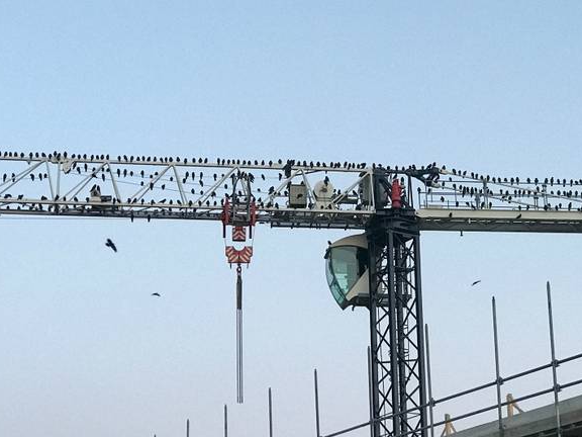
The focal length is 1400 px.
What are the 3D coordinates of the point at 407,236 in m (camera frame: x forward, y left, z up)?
(55.50, -4.64, -0.70)

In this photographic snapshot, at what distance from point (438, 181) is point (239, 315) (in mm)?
9692

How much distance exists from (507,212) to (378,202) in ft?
17.0

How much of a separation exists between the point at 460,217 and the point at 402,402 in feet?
25.5

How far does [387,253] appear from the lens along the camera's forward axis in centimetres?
5570

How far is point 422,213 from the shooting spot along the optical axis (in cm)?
5565

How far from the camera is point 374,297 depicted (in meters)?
55.6

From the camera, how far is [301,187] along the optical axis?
2165 inches

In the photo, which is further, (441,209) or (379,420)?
(441,209)

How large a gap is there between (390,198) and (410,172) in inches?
73.4

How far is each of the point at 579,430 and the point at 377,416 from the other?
23.9m

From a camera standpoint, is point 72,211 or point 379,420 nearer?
point 379,420

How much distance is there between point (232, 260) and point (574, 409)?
87.1ft

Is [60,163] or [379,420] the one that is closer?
[379,420]

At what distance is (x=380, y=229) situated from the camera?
183 ft

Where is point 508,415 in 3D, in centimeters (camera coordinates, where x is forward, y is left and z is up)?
(3798, -593, -535)

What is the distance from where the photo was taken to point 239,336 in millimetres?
55660

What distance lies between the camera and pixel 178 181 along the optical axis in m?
54.6

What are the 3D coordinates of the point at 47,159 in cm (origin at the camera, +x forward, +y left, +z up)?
(5433, 942, 229)

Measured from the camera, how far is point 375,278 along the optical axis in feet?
184

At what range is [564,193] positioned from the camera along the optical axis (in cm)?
5713
